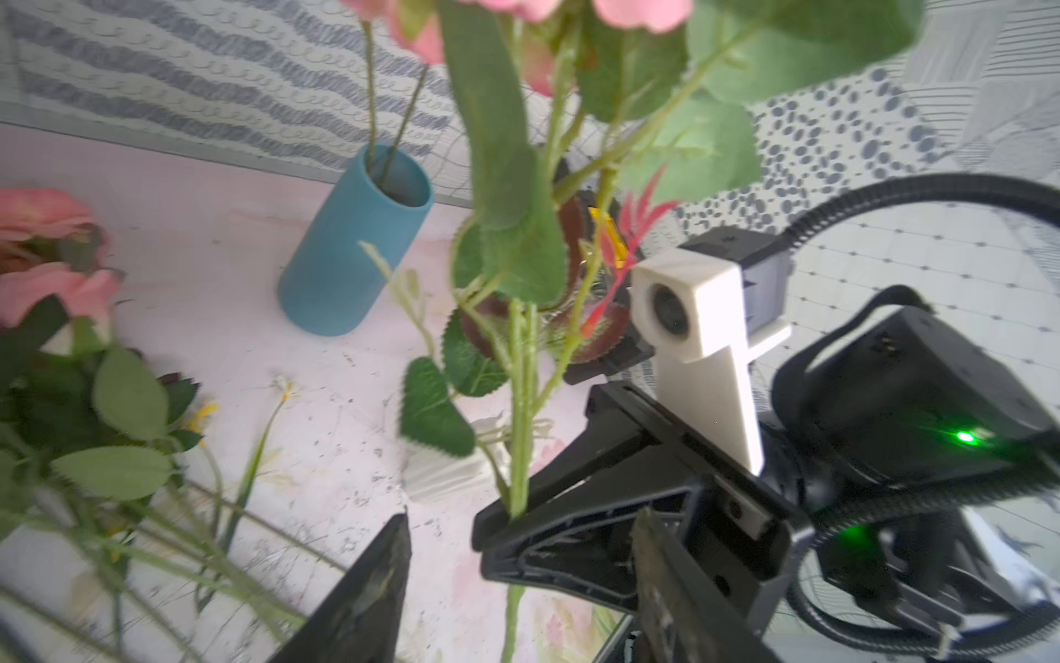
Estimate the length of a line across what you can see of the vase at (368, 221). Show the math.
Physical size: about 21.2 cm
Endpoints: (302, 327), (409, 157)
Apparent size = sqrt((409 - 302)^2 + (327 - 157)^2) = 201 px
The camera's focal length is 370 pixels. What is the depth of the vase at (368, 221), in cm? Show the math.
Distance = focal length * physical size / apparent size = 370 * 21.2 / 201 = 39.0 cm
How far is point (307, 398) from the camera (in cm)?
40.2
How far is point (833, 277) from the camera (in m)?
0.59
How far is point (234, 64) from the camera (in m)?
0.40
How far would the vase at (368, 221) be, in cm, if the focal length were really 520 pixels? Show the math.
Distance = focal length * physical size / apparent size = 520 * 21.2 / 201 = 54.8 cm
